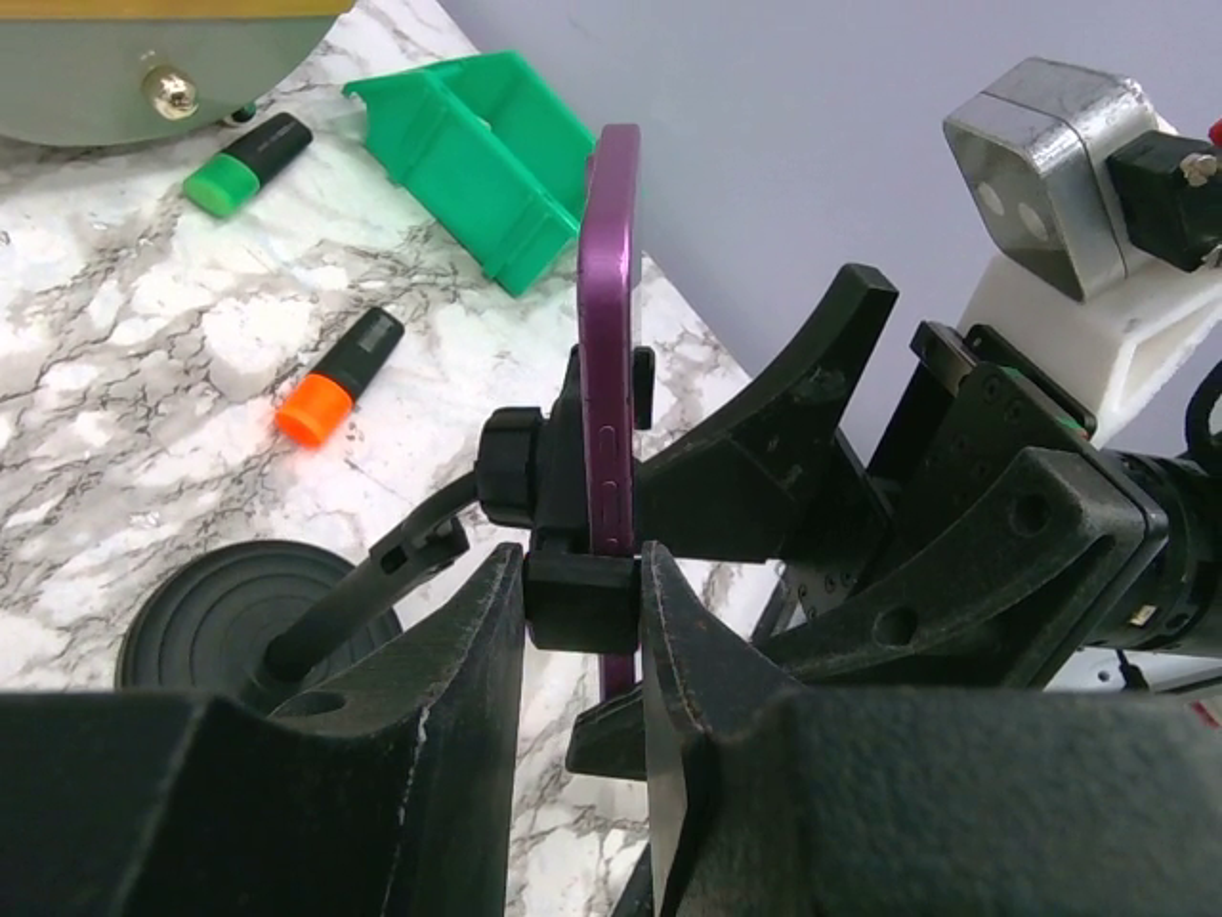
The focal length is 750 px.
(1) If one sentence says the orange highlighter seen at <319, 402> is not left of centre and another says the orange highlighter seen at <319, 402> is not right of centre, which sentence is wrong, the first or the second?
Solution: the first
(2) Suppose the photo is turned upside down. Does the green highlighter seen at <256, 157> end up nearer the top than the orange highlighter seen at <319, 402>?
Solution: no
